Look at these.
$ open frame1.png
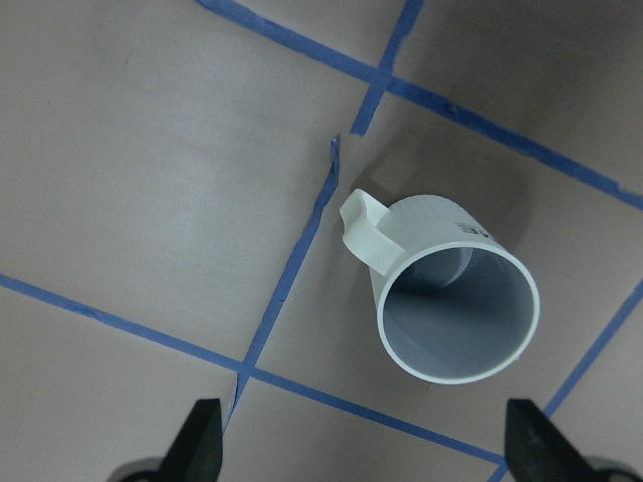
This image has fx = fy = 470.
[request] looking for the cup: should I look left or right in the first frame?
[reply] Right.
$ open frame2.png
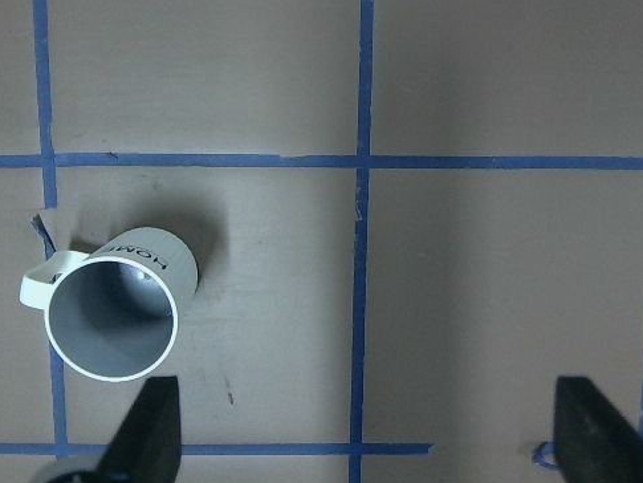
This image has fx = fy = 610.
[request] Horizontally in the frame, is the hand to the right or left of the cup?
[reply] Right.
